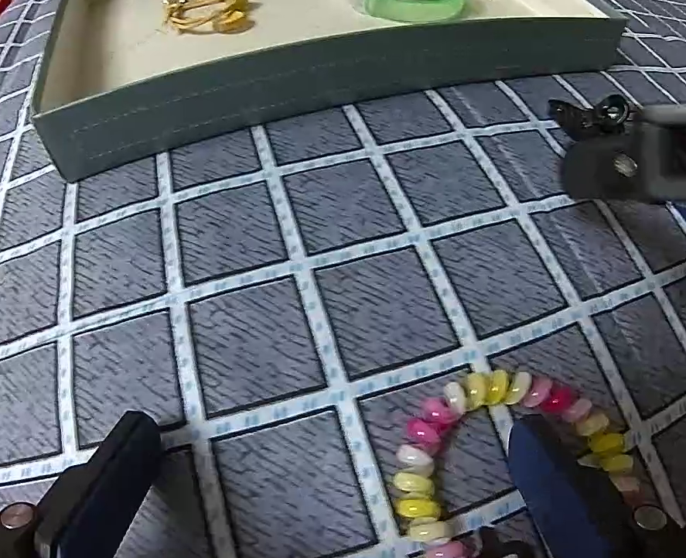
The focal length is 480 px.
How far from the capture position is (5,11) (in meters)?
0.289

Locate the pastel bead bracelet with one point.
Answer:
(482, 491)

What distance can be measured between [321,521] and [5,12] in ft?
1.458

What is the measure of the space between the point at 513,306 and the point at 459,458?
5.0 centimetres

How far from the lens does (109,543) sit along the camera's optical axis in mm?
76

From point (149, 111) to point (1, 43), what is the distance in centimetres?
22.9

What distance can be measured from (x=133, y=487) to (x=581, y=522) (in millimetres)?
93

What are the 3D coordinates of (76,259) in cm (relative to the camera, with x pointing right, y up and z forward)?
(-9.2, 0.7, 14.8)

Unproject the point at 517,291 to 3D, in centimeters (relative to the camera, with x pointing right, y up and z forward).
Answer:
(5.5, -0.4, 14.3)

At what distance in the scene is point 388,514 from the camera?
0.349 feet

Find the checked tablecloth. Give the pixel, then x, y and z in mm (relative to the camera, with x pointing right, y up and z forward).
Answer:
(250, 315), at (-27, -11, 137)

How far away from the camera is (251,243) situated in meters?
0.151

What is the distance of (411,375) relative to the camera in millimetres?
127

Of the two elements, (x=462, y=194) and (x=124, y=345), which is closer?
(x=124, y=345)

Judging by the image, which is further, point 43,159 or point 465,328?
point 43,159

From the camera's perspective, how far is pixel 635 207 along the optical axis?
0.167 meters

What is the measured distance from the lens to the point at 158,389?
12.3cm

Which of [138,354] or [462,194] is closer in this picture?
[138,354]

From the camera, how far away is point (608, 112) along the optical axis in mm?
171
